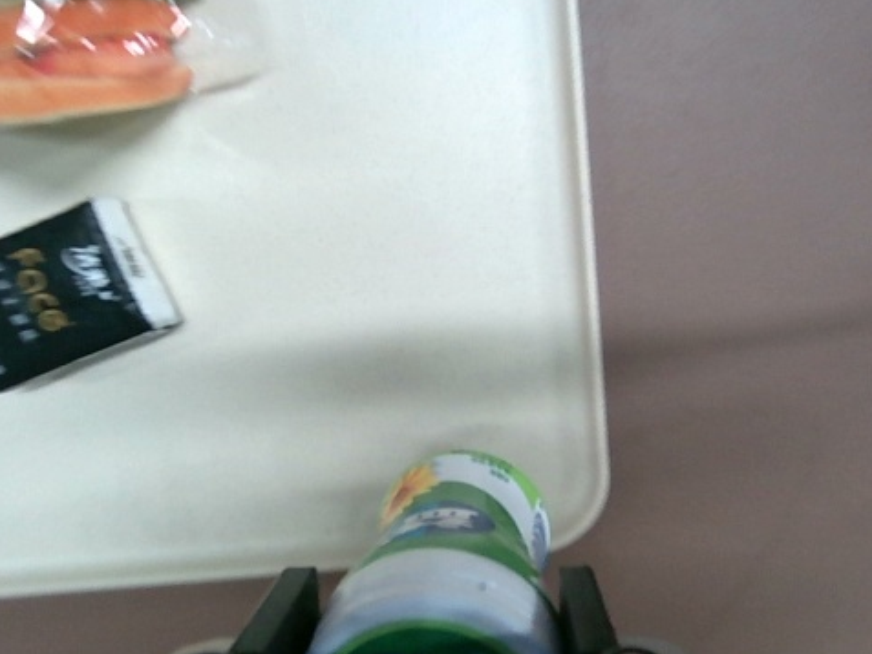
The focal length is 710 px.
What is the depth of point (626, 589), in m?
0.315
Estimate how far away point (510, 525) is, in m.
0.180
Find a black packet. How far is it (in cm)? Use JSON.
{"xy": [66, 287], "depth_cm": 26.3}
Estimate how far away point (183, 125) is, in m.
0.278
